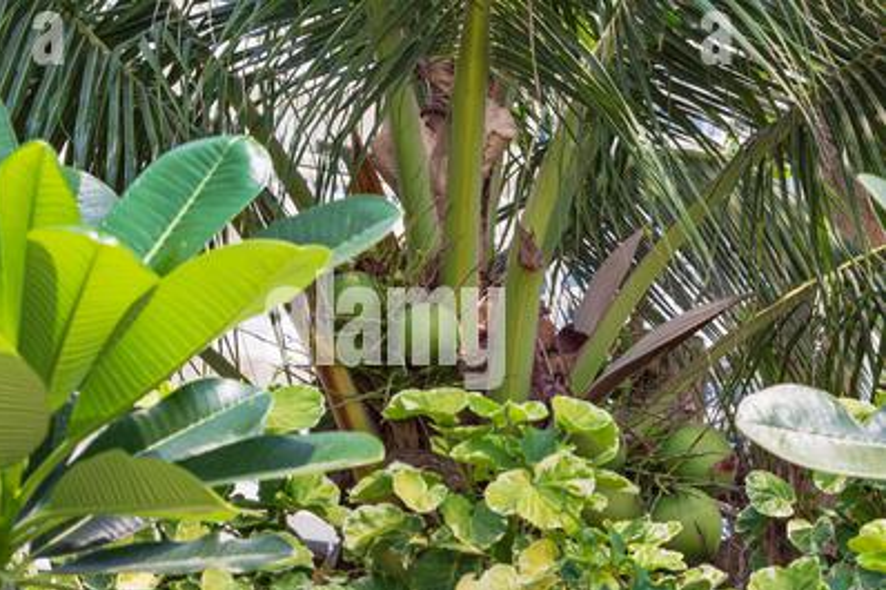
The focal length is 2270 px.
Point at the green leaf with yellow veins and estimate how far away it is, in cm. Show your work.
Pixel: (526, 499)
Edges: (490, 484), (568, 522)
Span in the image = sqrt((568 - 490)^2 + (522 - 484)^2) = 87 px
True span ≈ 17.8 cm
Distance from the camera = focal length * true span / span in the image = 2270 * 17.8 / 87 = 464.4 cm
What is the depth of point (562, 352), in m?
6.364
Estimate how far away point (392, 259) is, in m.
5.958
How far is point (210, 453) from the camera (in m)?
4.287
